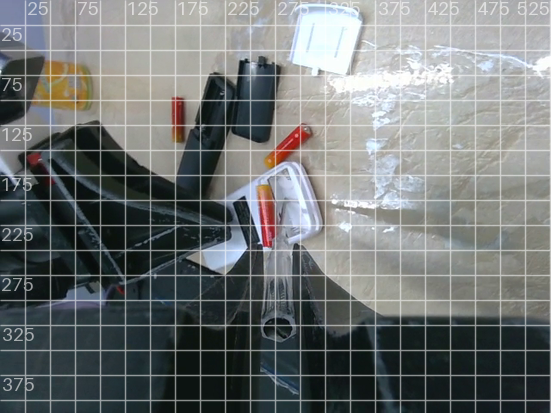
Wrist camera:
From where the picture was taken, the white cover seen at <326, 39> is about 209 millimetres away.
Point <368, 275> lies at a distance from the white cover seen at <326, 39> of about 151 millimetres.
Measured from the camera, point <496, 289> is 166 millimetres away.
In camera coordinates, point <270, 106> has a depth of 244 millimetres.
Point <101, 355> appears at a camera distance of 32 millimetres.
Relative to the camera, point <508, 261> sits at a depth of 160 millimetres.
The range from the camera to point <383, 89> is 191 millimetres.
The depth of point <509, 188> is 156 millimetres.
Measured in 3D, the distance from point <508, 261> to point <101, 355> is 180 millimetres.
